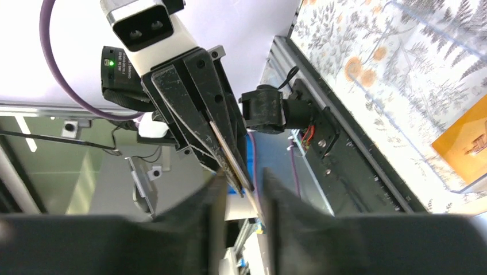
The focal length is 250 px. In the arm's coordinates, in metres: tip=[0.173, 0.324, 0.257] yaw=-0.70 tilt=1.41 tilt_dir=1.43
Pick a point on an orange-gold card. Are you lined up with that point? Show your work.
Orange-gold card: at (460, 145)
Where the gripper would land if it went straight down: (477, 169)
Gap right in the picture ≈ -0.010 m
Gap up in the picture ≈ 0.021 m
Picture right, in the arm's axes = (cos(yaw), sin(yaw)) = (cos(-0.70), sin(-0.70)) = (0.765, -0.644)
Picture up, in the arm's axes = (-sin(yaw), cos(yaw)) = (0.644, 0.765)
Move = gap right × picture right + gap up × picture up = -0.010 × (0.765, -0.644) + 0.021 × (0.644, 0.765) = (0.006, 0.023) m
New position = tip + move = (0.173, 0.324) + (0.006, 0.023) = (0.179, 0.347) m
Distance to move = √(0.006² + 0.023²) = 0.024 m
Lined up (within 0.02 m)? 0.024 ≥ 0.02, so no
